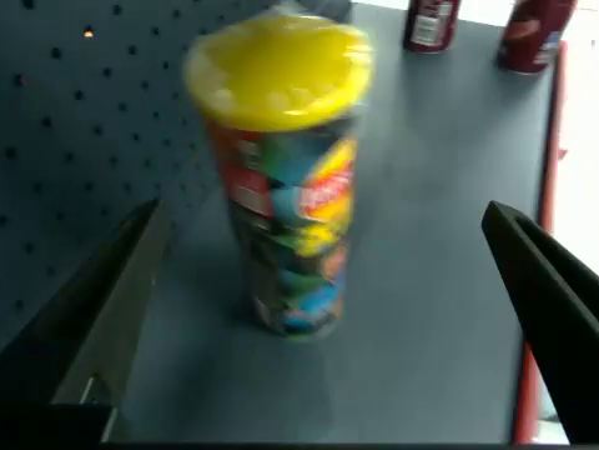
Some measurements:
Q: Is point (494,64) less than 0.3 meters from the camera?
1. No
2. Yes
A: 1
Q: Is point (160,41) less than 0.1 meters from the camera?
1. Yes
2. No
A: 2
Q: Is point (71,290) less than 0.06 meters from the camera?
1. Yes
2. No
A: 2
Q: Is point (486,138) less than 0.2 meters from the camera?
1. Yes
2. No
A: 2
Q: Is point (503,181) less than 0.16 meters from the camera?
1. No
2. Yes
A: 1
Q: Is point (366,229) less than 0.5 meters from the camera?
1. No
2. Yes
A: 2
